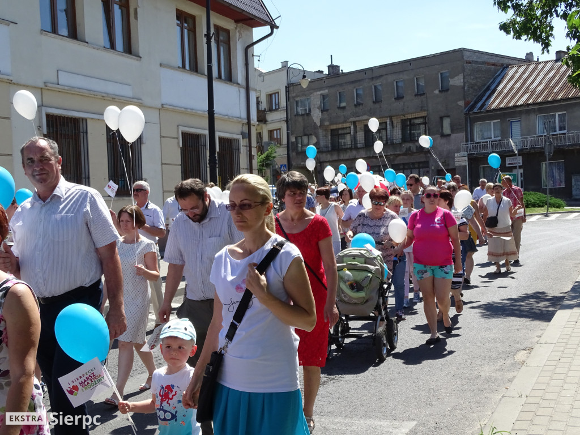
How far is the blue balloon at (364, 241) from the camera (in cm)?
773.4
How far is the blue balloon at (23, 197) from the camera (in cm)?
790.2
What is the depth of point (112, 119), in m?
9.203
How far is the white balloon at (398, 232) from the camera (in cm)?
811.7
